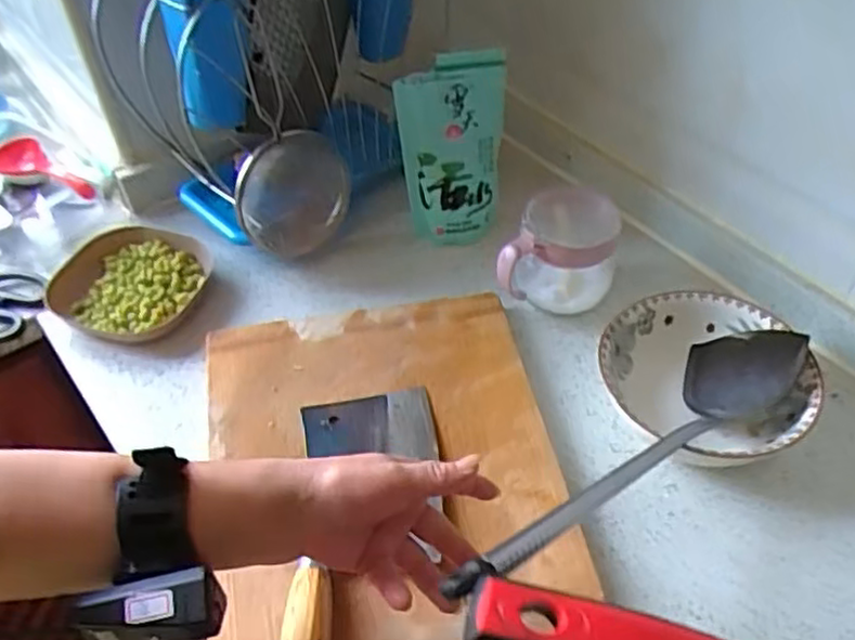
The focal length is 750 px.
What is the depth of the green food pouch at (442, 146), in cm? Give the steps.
Endpoints: (447, 53), (466, 243)
True size ≈ 19.0 cm
Size in pixels = sqrt((466 - 447)^2 + (243 - 53)^2) = 191 px
Distance from the camera = focal length * true size / size in pixels = 750 * 19.0 / 191 = 74.6 cm
